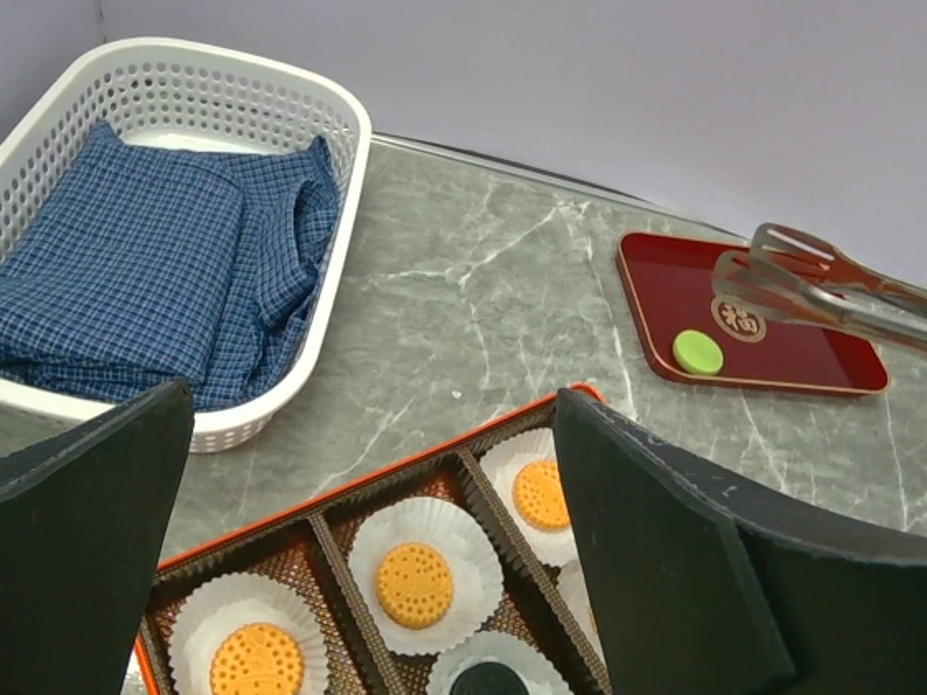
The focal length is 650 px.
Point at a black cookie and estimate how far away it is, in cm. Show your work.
Pixel: (489, 687)
Edge pixels: (451, 689), (525, 689)
Size in the image = 525 - 451 = 74 px
Physical size ≈ 4.3 cm
Distance from the camera = focal length × physical size / size in the image = 650 × 4.3 / 74 = 37.8 cm
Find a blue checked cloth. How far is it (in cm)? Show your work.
Pixel: (165, 263)
Edge pixels: (17, 251), (319, 280)
Size in the image = √((319 - 17)² + (280 - 251)²) = 303 px
Physical size ≈ 20.2 cm
Distance from the camera = focal length × physical size / size in the image = 650 × 20.2 / 303 = 43.3 cm
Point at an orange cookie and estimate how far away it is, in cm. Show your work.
Pixel: (258, 666)
Edge pixels: (211, 670), (302, 670)
Size in the image = 302 - 211 = 91 px
Physical size ≈ 4.8 cm
Distance from the camera = focal length × physical size / size in the image = 650 × 4.8 / 91 = 34.3 cm
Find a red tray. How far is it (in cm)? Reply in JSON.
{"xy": [665, 269], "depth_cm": 62.6}
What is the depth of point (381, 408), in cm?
47.4
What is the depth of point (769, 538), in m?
0.063
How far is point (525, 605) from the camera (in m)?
0.388
